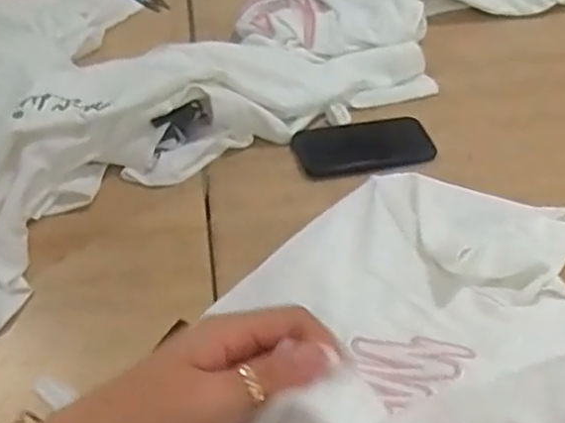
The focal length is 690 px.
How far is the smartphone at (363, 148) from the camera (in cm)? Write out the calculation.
Edges: (294, 157), (431, 139)
Real span across the view ≈ 15.6 cm
Span in pixels = √((431 − 294)² + (157 − 139)²) = 138 px
Distance = focal length × real span / span in pixels = 690 × 15.6 / 138 = 78.0 cm
